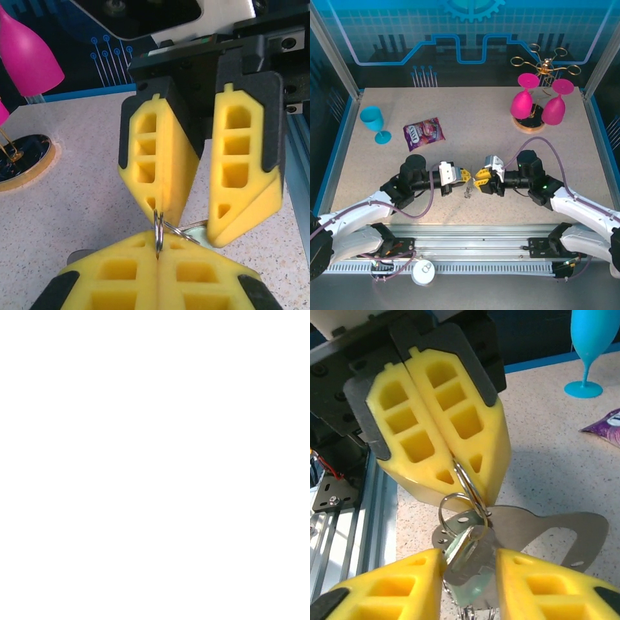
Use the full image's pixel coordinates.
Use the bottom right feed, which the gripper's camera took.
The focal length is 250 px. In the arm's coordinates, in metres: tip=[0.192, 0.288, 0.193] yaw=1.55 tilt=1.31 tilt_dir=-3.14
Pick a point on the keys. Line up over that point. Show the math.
Keys: pixel (467, 552)
Spot straight below the gripper: (469, 561)
Error right in the image ~ 0.000 m
Error up in the image ~ 0.001 m
Image right, in the arm's axes = (cos(yaw), sin(yaw)) = (cos(1.55), sin(1.55)) = (0.021, 1.000)
Image up, in the arm's axes = (-sin(yaw), cos(yaw)) = (-1.000, 0.021)
Move = error right * image right + error up * image up = 0.000 * (0.021, 1.000) + 0.001 * (-1.000, 0.021) = (-0.001, 0.000) m
New position = tip + move = (0.192, 0.288) + (-0.001, 0.000) = (0.191, 0.288) m
Length of the move = sqrt((-0.001)**2 + 0.000**2) = 0.001 m
Lined up already (within 0.02 m)? 0.001 < 0.02, so yes
